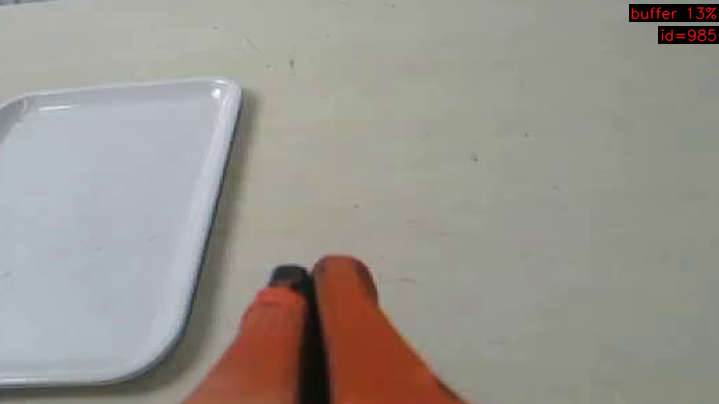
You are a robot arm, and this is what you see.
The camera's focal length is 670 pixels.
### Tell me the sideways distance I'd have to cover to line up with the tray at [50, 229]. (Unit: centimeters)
15.3 left

